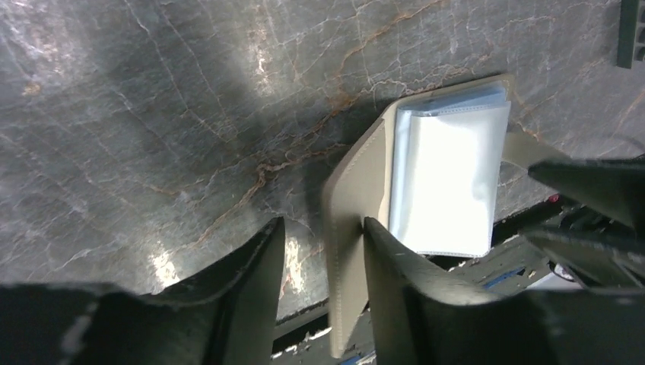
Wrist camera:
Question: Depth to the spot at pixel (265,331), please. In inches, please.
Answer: 3.7 inches

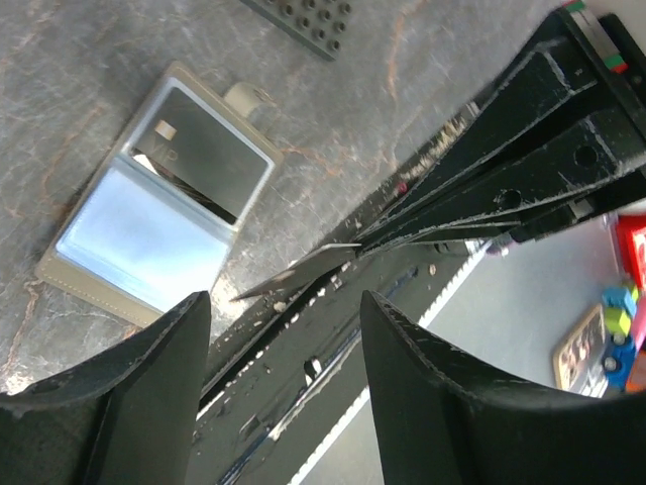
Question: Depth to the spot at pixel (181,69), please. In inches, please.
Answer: 10.9 inches

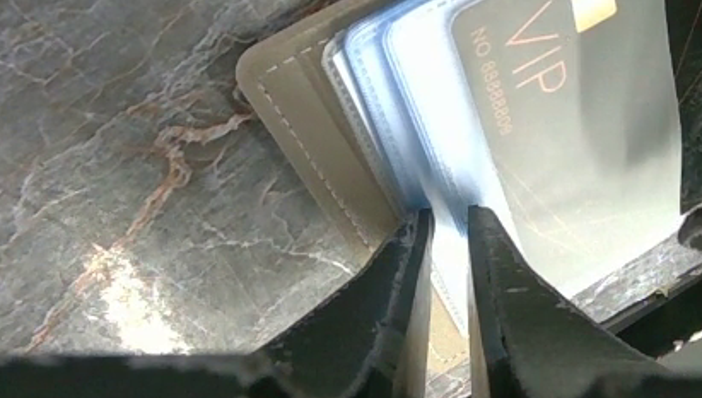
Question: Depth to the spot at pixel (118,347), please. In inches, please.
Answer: 5.7 inches

